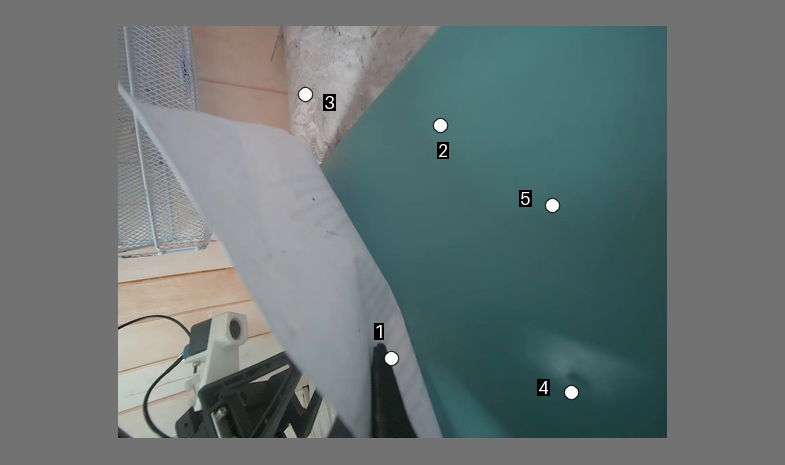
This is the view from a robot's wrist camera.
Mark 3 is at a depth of 11 in.
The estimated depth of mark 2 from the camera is 4 in.
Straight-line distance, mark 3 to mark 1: 11 in.
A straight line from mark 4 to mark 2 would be 3 in long.
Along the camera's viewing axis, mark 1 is 4 in out.
